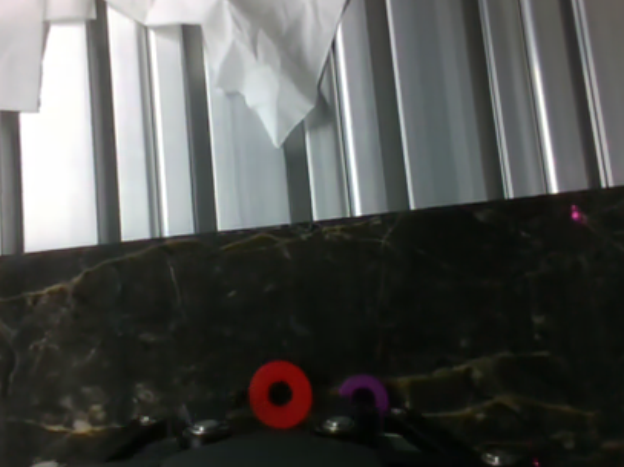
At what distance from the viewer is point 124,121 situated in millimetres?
285

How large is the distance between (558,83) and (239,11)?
0.437 feet

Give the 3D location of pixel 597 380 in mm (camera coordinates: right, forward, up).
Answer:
(109, 271, -56)

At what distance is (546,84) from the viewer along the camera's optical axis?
0.287m

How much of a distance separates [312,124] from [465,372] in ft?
0.381

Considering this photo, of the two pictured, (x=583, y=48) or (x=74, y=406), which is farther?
(x=583, y=48)

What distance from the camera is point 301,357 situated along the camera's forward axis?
0.272 meters

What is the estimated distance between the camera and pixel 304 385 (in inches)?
9.90

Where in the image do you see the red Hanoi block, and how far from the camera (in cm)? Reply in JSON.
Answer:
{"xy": [279, 394], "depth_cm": 26.5}

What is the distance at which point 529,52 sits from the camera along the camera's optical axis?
0.289 m

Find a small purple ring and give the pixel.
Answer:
(362, 397)

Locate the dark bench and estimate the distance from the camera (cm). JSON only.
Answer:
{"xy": [557, 300], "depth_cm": 27.5}

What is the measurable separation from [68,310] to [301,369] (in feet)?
0.315

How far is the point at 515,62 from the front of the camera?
11.37 inches

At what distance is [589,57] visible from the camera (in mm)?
289

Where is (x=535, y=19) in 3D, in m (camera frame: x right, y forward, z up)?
(0.093, 0.291, 0.089)

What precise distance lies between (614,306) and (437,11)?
139 mm

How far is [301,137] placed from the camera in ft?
0.934
